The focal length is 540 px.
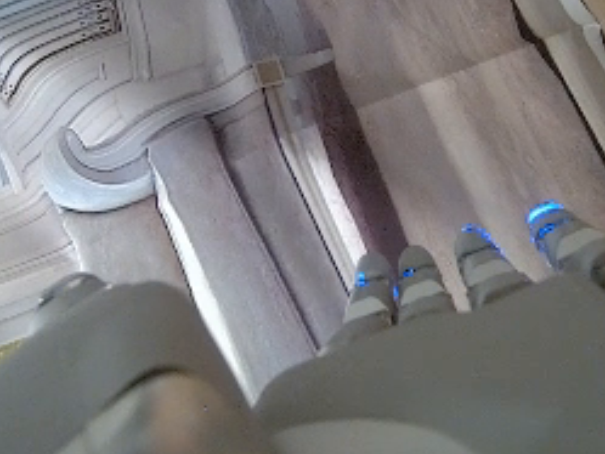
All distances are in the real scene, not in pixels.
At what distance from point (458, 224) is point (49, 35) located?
425 millimetres

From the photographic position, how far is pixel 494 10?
45.6 centimetres

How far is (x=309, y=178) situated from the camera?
43.8 cm

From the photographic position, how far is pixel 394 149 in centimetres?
42.9

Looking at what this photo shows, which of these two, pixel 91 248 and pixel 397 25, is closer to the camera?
pixel 397 25

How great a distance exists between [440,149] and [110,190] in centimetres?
33.1

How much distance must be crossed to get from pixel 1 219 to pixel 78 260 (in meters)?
0.123

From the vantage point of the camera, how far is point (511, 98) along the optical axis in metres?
0.428

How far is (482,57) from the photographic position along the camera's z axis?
445mm

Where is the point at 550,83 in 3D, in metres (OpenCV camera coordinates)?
(0.206, -0.110, 0.428)

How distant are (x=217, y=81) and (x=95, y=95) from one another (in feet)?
0.389

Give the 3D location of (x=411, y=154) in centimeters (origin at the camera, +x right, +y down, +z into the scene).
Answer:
(8.9, -5.5, 42.6)

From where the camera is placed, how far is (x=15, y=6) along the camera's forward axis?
0.552m

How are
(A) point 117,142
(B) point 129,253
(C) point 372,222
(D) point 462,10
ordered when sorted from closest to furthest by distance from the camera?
(C) point 372,222, (D) point 462,10, (A) point 117,142, (B) point 129,253

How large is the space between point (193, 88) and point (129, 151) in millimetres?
82

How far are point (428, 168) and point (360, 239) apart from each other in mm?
75

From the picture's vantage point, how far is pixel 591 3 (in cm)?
43.9

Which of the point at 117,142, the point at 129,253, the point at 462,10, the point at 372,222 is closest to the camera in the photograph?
the point at 372,222

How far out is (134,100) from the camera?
1.610ft

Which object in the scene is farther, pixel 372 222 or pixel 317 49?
pixel 317 49

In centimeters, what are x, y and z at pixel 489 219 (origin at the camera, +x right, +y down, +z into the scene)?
(14.4, -0.6, 40.4)

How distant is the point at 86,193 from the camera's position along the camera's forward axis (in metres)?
0.577

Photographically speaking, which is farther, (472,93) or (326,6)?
(326,6)
